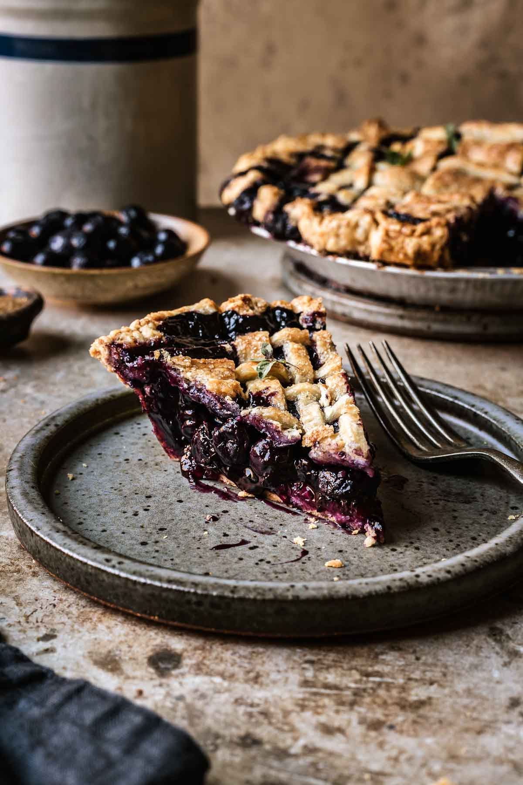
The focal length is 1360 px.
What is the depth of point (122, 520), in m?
0.459
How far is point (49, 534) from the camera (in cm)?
43.2
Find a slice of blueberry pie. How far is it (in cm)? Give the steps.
Location: (253, 403)
Opposite edges: (138, 320), (380, 506)
Span in the image = √((380 - 138)² + (506 - 320)²) = 305 px
Real span ≈ 10.9 cm
Depth = focal length × real span / span in the image = 1360 × 10.9 / 305 = 48.6 cm
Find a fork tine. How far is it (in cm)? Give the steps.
Location: (375, 404)
Opposite edges: (345, 344), (408, 454)
Span in the image = √((408 - 345)² + (454 - 344)²) = 127 px
Real span ≈ 4.8 cm
Depth = focal length × real span / span in the image = 1360 × 4.8 / 127 = 51.4 cm
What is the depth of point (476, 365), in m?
0.623
